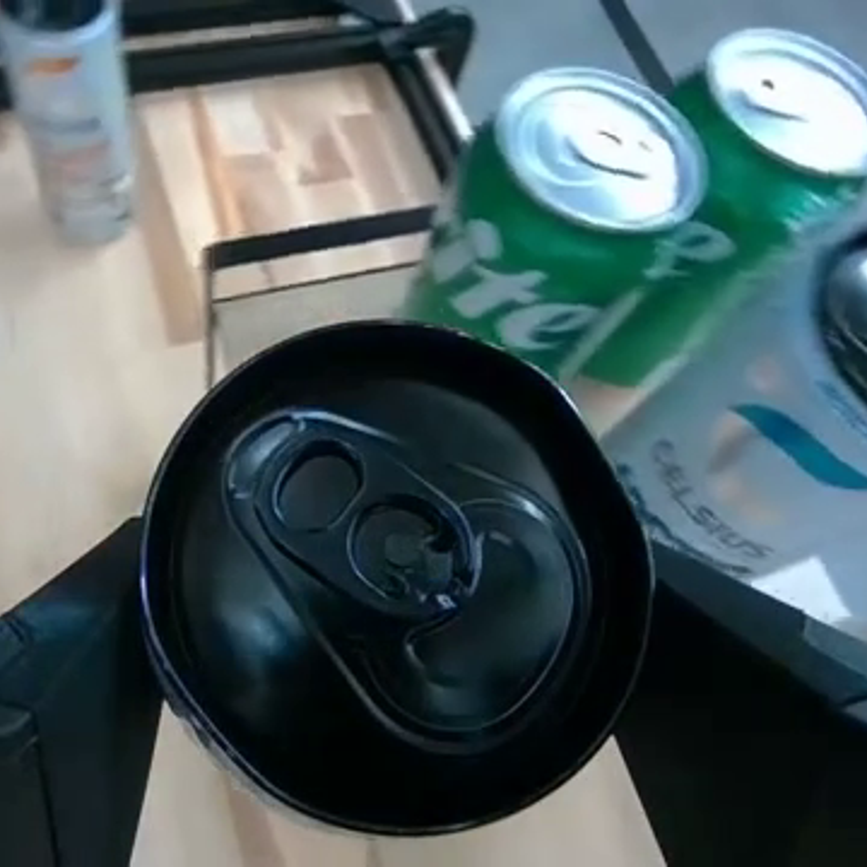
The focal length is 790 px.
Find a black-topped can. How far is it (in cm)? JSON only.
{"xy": [400, 586], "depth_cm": 8.0}
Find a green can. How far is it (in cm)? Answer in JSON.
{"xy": [786, 107], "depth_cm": 21.8}
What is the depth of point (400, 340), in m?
0.092
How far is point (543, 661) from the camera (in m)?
0.080
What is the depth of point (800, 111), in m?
0.219
